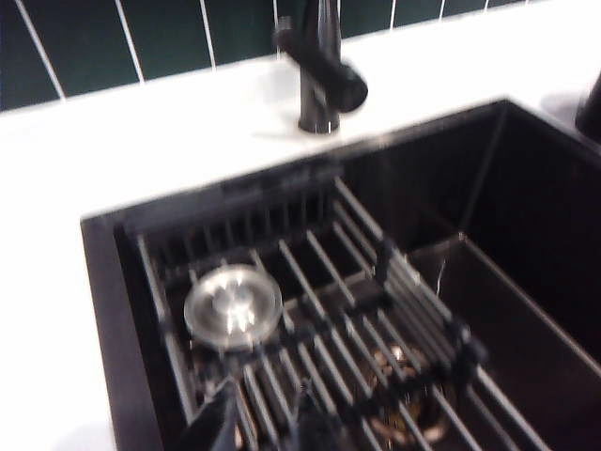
Please check if the round steel drain plug's width goes beyond 5.1 cm. -> Yes
If you measured straight from the round steel drain plug at (232, 304) to the black slatted rack at (357, 311) with a ruler, what would you get? -> That's roughly 11.3 cm.
What is the distance between the camera and the round steel drain plug? -> About 37.5 cm from the camera.
